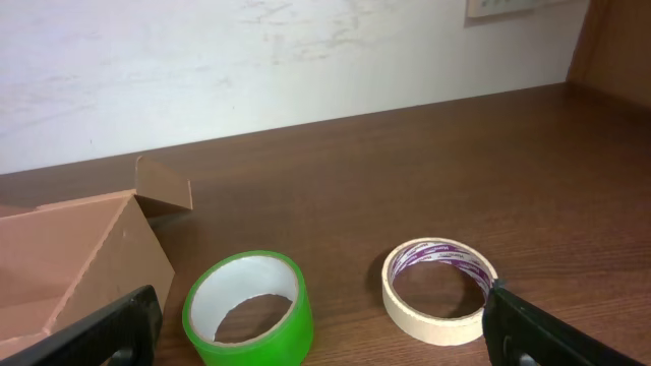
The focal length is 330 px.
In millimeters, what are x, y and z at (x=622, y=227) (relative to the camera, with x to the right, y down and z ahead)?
(288, 43, 314)

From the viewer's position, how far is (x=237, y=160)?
525 mm

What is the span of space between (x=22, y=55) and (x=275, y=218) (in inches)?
18.92

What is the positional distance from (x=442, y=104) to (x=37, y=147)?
0.735 m

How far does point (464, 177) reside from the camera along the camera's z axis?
414 mm

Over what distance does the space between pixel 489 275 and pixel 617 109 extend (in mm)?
461

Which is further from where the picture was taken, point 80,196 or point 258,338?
point 80,196

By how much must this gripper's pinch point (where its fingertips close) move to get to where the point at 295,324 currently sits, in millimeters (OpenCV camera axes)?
(-18, 61, 127)

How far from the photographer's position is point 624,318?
0.793 ft

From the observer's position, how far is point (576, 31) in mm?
583

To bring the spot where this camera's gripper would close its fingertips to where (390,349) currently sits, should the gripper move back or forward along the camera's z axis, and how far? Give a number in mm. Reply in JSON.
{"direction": "forward", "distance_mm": 149}

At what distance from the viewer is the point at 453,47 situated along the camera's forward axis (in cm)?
57.4

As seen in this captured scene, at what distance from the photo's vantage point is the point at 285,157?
51.5 cm

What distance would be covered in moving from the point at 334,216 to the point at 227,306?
0.153m

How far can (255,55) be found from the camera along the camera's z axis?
0.543m

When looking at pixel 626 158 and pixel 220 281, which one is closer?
pixel 220 281

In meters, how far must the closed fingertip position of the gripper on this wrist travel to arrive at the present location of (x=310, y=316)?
0.171

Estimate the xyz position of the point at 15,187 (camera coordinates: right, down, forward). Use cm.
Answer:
(-50.6, 0.9, 54.0)

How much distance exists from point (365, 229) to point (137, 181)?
22.6 cm

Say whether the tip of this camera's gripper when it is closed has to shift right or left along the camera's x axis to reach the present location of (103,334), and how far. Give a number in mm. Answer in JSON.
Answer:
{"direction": "left", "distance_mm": 47}

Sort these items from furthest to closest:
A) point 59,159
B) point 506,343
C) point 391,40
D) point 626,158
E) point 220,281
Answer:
point 59,159, point 391,40, point 626,158, point 220,281, point 506,343

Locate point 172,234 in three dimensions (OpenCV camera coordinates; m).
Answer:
(-0.177, 0.061, 0.388)

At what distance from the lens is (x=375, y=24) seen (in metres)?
0.540

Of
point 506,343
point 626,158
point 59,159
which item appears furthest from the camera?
point 59,159

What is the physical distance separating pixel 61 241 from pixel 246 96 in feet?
1.193

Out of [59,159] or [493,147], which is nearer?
[493,147]

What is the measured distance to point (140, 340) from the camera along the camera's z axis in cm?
8.5
